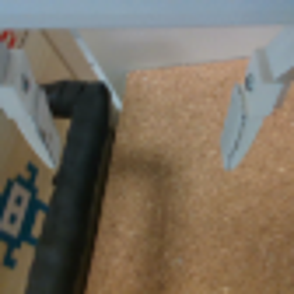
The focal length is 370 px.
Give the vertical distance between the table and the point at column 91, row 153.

153 mm

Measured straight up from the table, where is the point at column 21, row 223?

105 mm

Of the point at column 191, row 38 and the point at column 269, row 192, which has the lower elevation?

The point at column 269, row 192

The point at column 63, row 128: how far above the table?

88 mm

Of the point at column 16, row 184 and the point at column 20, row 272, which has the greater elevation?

The point at column 16, row 184

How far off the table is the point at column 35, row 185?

104 mm

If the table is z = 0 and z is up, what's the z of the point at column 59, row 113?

142 mm

